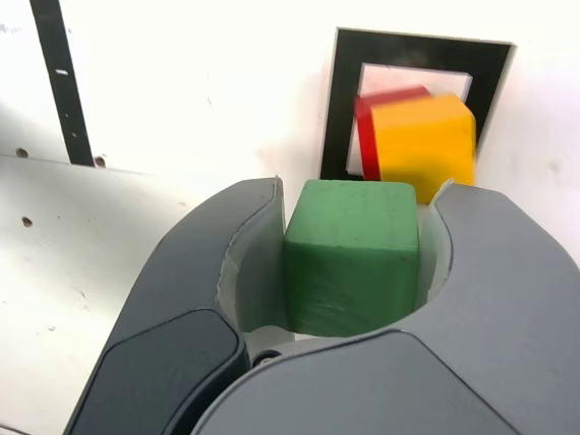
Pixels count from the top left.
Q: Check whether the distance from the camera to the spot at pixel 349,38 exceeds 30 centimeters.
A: no
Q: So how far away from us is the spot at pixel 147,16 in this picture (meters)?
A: 0.236 meters
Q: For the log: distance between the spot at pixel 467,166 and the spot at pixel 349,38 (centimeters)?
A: 10.6 centimeters
